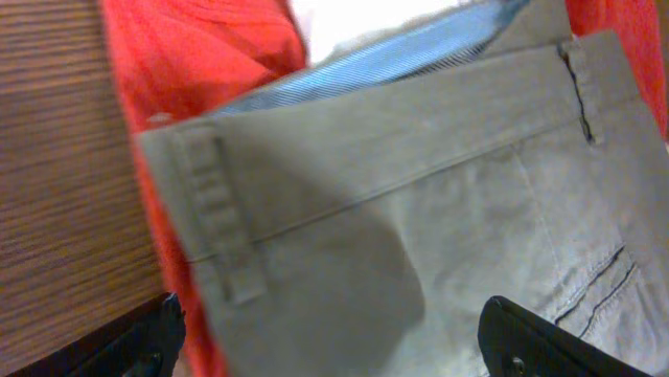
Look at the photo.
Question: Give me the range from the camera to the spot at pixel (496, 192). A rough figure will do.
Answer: Looks like 5 inches.

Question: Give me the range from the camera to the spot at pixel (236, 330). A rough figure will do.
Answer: Looks like 4 inches.

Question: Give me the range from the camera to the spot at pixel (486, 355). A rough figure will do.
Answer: Looks like 4 inches.

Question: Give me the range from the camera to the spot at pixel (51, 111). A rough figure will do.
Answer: Looks like 4 inches.

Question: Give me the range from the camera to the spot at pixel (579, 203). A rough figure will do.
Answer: Looks like 6 inches.

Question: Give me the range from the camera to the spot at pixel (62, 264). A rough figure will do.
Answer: Looks like 4 inches.

